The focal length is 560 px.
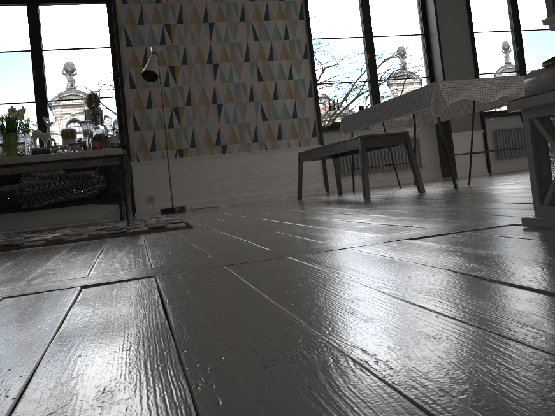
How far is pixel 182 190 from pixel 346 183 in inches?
84.8

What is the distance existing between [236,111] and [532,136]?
5455 millimetres

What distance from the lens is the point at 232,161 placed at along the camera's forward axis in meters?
6.65

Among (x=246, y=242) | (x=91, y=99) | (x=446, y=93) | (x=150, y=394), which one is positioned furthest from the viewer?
(x=91, y=99)

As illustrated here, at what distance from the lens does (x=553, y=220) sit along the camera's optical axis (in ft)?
4.41

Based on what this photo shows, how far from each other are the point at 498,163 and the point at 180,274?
745cm

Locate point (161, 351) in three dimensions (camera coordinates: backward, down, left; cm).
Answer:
(-67, 17, 14)

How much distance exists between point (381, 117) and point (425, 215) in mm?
2856

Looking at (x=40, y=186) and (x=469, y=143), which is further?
(x=469, y=143)

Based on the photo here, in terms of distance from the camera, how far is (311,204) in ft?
13.5

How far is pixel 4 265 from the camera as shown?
1.99 meters

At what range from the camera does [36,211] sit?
251 inches

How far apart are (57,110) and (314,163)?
105ft

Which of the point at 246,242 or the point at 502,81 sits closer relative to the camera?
the point at 246,242

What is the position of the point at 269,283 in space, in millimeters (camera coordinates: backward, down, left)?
(-1047, 138, 15)

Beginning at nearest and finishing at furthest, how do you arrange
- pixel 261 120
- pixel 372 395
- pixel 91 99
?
pixel 372 395 → pixel 91 99 → pixel 261 120

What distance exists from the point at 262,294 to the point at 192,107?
19.0ft

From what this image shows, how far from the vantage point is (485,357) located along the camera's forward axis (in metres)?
0.53

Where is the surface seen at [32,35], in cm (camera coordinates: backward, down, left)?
(-625, -196, 278)

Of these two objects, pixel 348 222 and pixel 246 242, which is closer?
pixel 246 242

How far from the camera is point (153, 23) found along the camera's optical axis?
21.0ft

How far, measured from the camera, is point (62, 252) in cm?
227

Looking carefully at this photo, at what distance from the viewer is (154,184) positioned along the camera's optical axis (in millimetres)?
6425
